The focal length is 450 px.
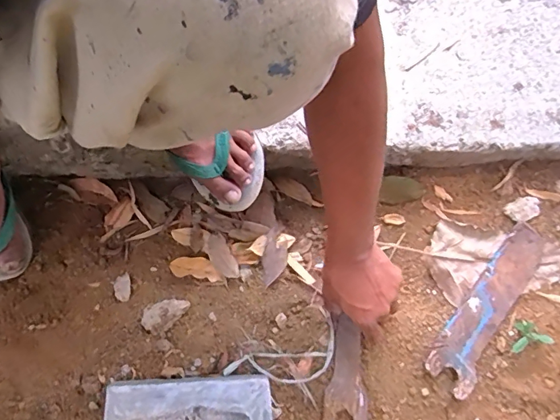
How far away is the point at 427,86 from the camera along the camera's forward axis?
628mm

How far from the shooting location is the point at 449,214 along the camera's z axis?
672mm

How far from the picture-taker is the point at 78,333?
2.006 feet

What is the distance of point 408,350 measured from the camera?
632 millimetres

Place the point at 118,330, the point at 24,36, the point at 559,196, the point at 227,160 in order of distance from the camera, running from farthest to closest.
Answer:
the point at 559,196 > the point at 118,330 > the point at 227,160 > the point at 24,36

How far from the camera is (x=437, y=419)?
0.62 meters

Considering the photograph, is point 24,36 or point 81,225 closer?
point 24,36

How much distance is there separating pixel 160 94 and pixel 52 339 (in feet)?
1.82

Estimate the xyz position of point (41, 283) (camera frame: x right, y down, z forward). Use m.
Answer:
(-0.335, 0.102, 0.616)

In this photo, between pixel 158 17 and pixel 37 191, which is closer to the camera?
pixel 158 17

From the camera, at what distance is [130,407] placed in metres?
0.54

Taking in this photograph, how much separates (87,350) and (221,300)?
18.9 centimetres

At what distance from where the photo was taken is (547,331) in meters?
0.63

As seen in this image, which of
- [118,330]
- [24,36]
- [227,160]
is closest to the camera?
[24,36]

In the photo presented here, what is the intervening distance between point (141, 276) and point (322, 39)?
535 mm

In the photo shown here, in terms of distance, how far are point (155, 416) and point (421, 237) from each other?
424mm

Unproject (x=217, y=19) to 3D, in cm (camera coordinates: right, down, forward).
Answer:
(-2.2, -6.6, 14.8)

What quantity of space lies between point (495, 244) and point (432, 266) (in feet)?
0.32

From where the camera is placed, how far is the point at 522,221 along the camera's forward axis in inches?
26.16

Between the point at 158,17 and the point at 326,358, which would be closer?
the point at 158,17

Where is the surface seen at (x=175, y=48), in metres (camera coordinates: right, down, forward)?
(-0.037, -0.057, 0.152)

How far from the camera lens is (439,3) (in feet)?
2.25

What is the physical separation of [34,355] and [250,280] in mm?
306
